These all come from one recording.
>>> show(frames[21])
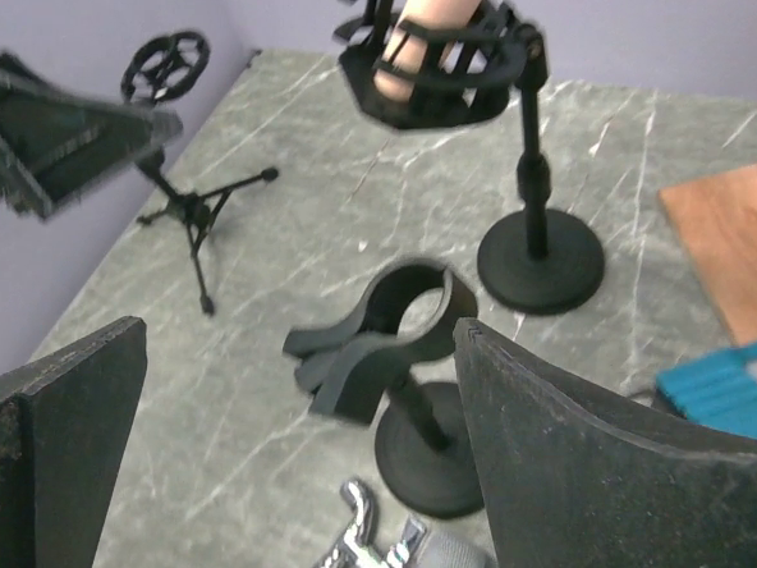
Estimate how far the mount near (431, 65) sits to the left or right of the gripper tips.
Close to 0.059 m to the right.
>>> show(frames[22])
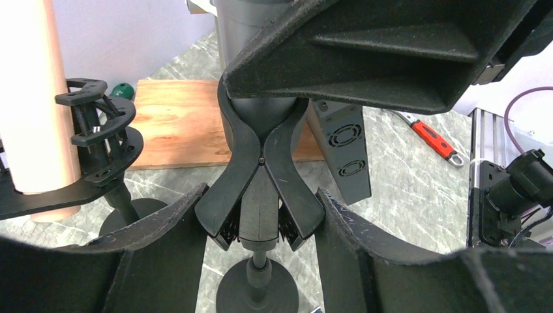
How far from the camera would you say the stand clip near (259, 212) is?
I'd say 0.112 m.
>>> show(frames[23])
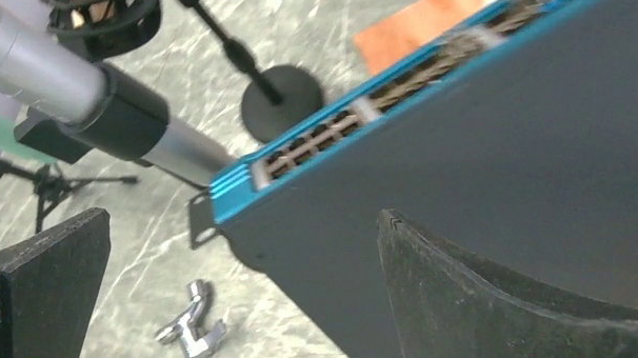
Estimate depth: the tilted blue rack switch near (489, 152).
0.239 m or so.
